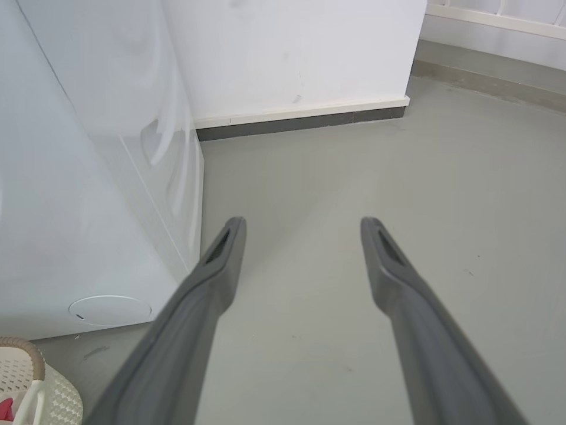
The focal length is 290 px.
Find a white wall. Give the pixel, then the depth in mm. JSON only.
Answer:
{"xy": [300, 58], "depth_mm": 798}

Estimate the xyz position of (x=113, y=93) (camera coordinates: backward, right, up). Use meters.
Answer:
(-0.314, -0.180, 0.127)

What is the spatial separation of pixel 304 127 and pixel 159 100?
0.540 metres

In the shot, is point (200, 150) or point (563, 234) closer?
point (563, 234)

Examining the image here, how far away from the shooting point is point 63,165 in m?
0.267

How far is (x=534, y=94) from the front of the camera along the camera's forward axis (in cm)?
100.5

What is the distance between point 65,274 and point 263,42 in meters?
0.686

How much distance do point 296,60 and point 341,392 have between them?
78.7 cm

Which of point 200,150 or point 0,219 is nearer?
point 0,219

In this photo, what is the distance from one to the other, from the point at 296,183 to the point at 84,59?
56.5 cm

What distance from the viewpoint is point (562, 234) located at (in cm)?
61.9

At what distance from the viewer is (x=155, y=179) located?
1.363 ft

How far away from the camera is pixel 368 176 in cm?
78.8

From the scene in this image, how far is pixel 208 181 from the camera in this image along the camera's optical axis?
81.1cm

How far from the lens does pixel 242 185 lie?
0.791m

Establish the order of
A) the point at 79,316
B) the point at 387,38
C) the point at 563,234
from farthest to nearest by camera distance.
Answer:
the point at 387,38 → the point at 563,234 → the point at 79,316

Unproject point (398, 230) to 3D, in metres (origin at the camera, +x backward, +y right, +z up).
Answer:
(-0.656, 0.263, -0.041)

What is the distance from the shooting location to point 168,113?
0.546 m
